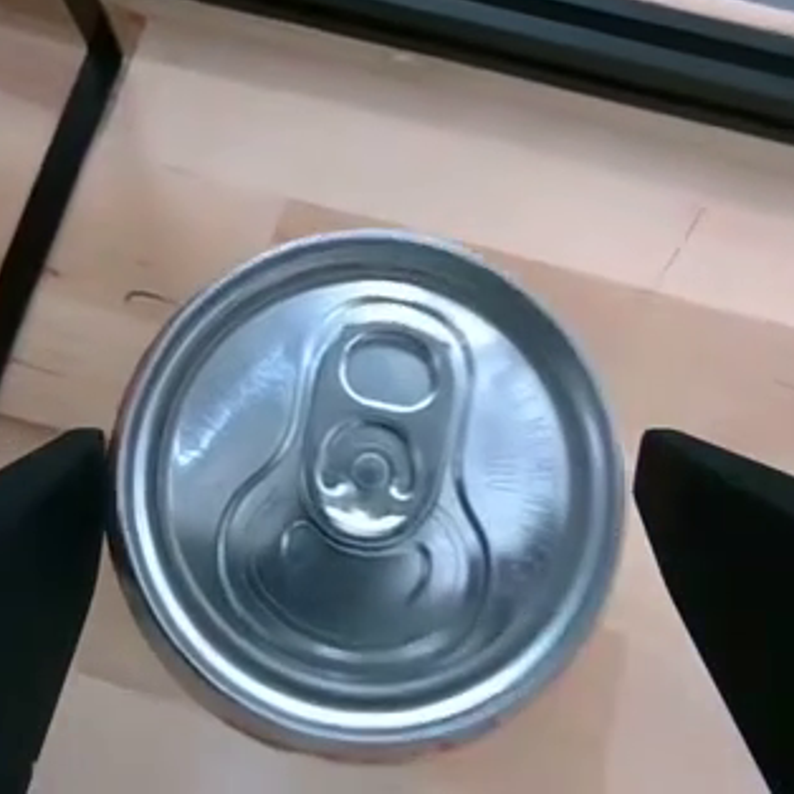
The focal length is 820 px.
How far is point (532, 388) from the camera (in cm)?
9.1
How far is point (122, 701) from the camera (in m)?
0.195
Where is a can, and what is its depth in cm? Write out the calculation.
Pixel: (367, 506)
Edge pixels: (230, 273), (498, 720)
Apparent span = √((498 - 230)² + (720 - 273)²) = 521 px
Real span ≈ 5.5 cm
Distance = focal length × real span / apparent span = 820 × 5.5 / 521 = 8.7 cm
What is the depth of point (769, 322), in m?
0.215
